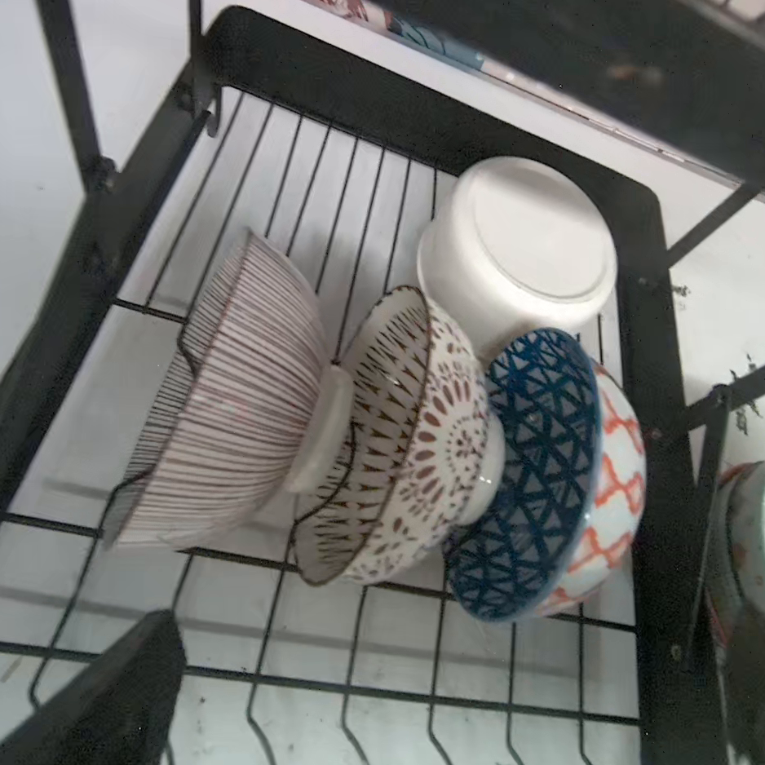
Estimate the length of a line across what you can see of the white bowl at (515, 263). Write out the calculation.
Actual span ≈ 9.3 cm
Edges: (457, 183), (575, 329)
Apparent span = sqrt((575 - 457)^2 + (329 - 183)^2) = 188 px
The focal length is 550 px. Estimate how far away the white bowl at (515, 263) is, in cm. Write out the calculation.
Distance = focal length * actual span / apparent span = 550 * 9.3 / 188 = 27.2 cm
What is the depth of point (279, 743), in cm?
21.9
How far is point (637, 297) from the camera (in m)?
0.327
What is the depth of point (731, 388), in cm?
24.8
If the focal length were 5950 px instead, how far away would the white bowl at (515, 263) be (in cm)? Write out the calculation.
Distance = focal length * actual span / apparent span = 5950 * 9.3 / 188 = 294.3 cm
